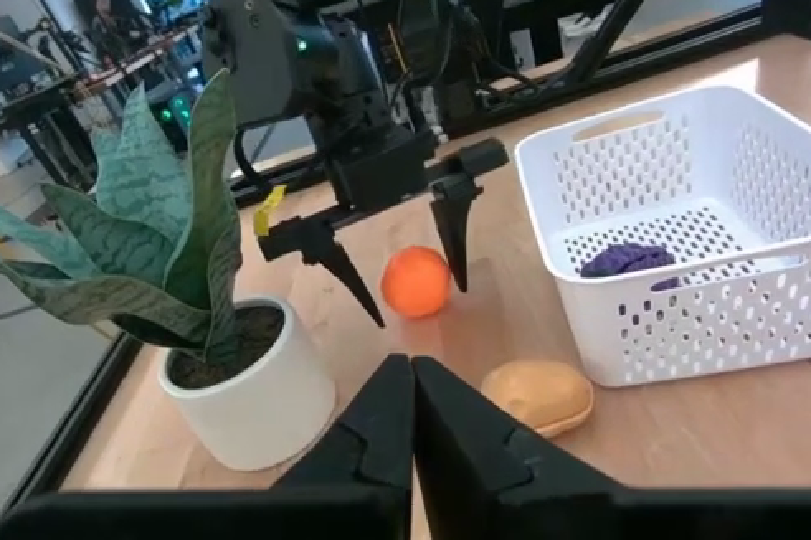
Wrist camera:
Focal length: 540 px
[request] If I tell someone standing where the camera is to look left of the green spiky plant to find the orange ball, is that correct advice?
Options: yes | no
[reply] no
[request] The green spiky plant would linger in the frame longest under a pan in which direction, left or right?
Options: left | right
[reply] left
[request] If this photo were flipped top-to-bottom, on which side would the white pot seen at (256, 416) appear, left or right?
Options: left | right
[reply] left
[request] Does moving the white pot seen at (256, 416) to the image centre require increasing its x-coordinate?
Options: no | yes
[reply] yes
